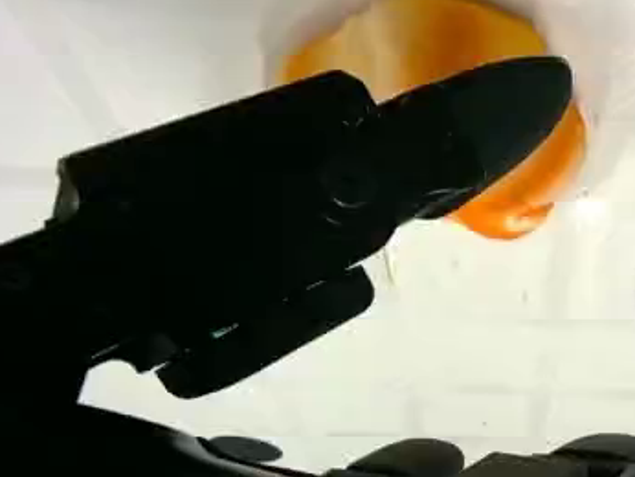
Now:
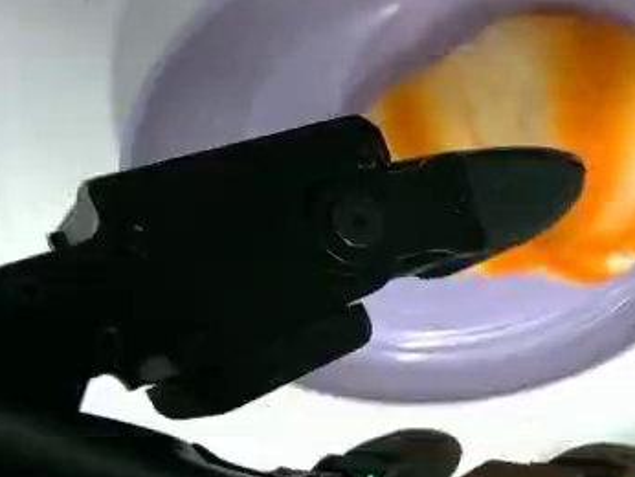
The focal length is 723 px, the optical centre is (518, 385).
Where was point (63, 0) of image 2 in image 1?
out of view
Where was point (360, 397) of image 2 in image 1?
out of view
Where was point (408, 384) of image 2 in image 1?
out of view
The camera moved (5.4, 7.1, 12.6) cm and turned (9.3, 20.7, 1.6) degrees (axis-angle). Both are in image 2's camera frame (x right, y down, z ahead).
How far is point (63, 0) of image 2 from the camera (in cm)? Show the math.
Match in image 1: out of view, so can't triangulate
Depth by eye ≈ 17.7 cm
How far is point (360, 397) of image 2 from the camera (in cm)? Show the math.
Match in image 1: out of view, so can't triangulate
Depth by eye ≈ 29.3 cm
